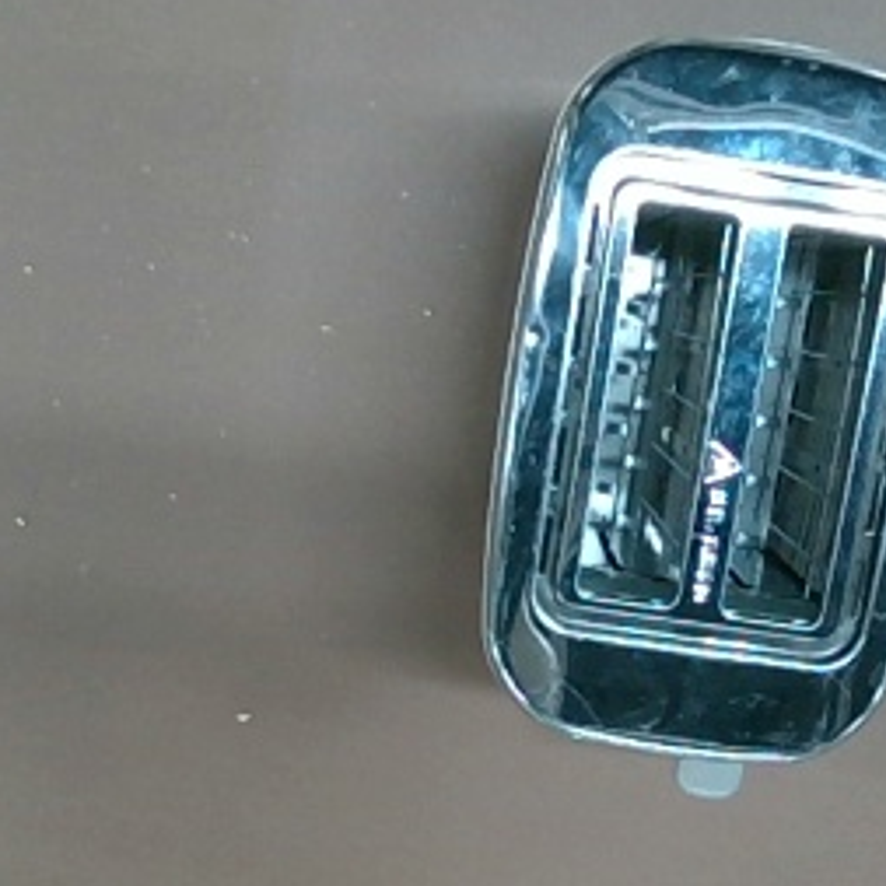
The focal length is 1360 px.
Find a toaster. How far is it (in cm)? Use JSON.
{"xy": [737, 435], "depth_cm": 46.0}
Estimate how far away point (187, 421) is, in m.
0.637
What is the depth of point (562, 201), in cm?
44.5
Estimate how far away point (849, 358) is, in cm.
46.7
